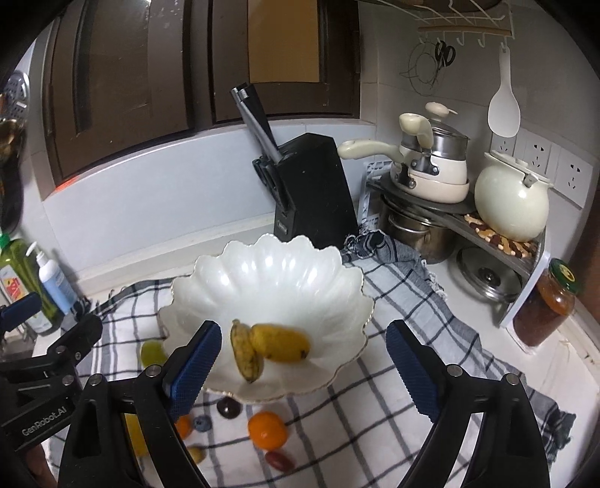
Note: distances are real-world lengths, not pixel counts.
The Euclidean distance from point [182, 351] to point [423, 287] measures 0.399 m.
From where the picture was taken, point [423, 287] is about 0.376 m away.
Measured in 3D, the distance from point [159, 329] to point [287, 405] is 0.243 m.
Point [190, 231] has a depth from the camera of 0.442 m.
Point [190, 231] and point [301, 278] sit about 0.255 m from each other.
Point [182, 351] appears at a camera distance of 0.080 m.
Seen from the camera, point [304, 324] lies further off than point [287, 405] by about 0.098 m.
